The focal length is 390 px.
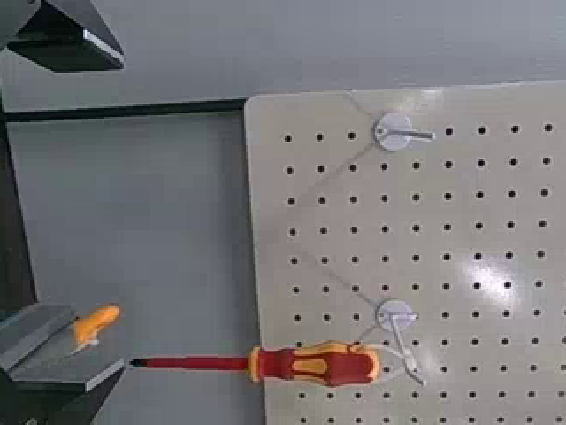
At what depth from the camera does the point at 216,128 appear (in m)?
0.389

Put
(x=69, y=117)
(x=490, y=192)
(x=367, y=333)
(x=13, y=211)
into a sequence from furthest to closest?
(x=13, y=211), (x=69, y=117), (x=367, y=333), (x=490, y=192)

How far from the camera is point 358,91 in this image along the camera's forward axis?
0.338m

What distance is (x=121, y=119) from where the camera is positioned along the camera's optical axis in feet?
1.313

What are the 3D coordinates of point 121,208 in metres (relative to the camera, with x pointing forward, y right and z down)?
(0.417, -0.169, -0.005)

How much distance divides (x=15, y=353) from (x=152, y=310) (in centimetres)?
20.3

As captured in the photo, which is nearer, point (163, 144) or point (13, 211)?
point (163, 144)

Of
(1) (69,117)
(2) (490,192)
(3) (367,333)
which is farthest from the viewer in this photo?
(1) (69,117)

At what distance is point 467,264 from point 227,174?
251 millimetres

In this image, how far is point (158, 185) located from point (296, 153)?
0.500 ft

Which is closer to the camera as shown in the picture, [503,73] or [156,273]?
[503,73]

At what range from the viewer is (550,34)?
33.3 cm

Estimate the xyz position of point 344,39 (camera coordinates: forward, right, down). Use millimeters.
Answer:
(356, 57, -162)

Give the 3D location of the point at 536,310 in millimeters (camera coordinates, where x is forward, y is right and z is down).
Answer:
(347, 243, 94)

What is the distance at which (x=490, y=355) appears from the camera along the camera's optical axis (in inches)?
14.20

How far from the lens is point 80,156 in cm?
41.4

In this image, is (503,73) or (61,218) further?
(61,218)

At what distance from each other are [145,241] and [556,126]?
41.3 centimetres

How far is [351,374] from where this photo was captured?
28.3cm

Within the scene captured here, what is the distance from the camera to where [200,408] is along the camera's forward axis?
1.465 ft

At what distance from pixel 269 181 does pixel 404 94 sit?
14.4cm

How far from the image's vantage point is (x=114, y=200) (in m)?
0.417

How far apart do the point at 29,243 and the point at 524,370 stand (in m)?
0.538
